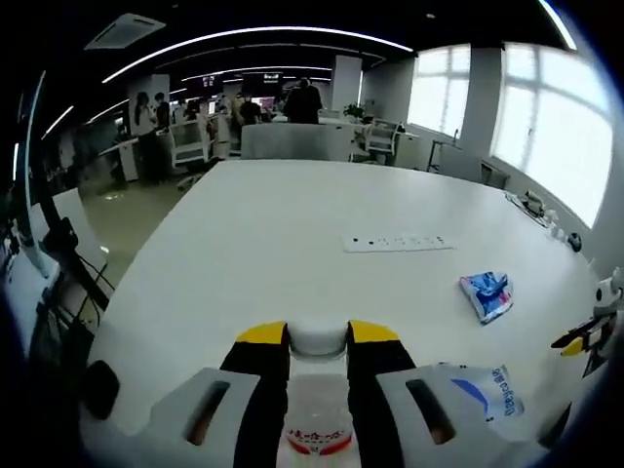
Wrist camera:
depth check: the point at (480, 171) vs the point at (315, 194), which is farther The point at (480, 171).
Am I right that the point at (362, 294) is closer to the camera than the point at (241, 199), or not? Yes.
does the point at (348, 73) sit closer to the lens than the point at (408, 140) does No.
